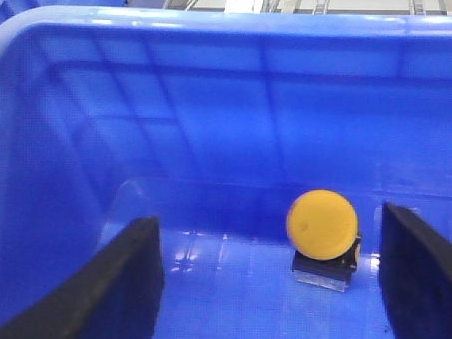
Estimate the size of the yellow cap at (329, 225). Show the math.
Actual size ≈ 3.8 cm
Endpoints: (286, 225), (357, 225)
Size in pixels = 357 - 286 = 71 px
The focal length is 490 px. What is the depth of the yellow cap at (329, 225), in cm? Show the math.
Distance = focal length * actual size / size in pixels = 490 * 3.8 / 71 = 26.2 cm
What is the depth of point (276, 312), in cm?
31.2
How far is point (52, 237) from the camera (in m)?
0.307
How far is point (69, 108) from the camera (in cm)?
31.0
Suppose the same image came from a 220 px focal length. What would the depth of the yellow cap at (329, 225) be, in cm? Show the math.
Distance = focal length * actual size / size in pixels = 220 * 3.8 / 71 = 11.8 cm
